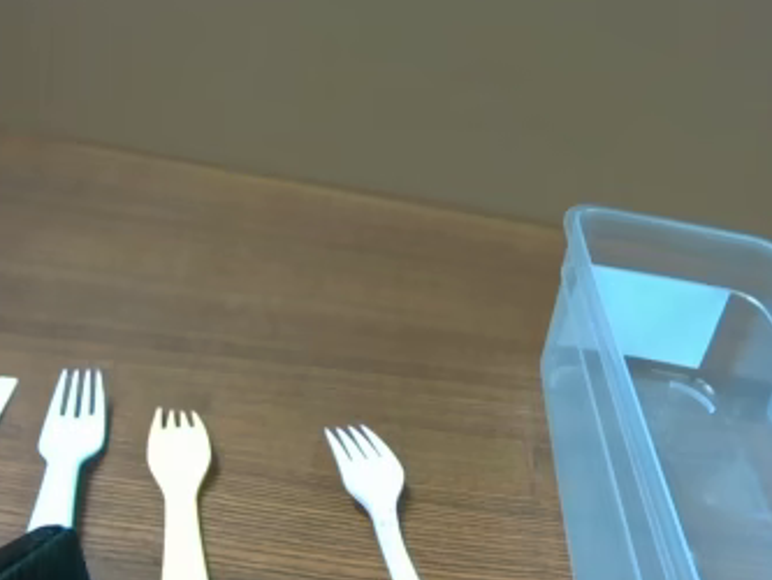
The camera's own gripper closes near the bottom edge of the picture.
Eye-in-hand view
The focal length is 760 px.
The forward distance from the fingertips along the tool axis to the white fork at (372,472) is 19.9 cm.
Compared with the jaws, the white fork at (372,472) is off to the left.
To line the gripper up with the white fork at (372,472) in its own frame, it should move 3.4 cm left and 14.8 cm down.
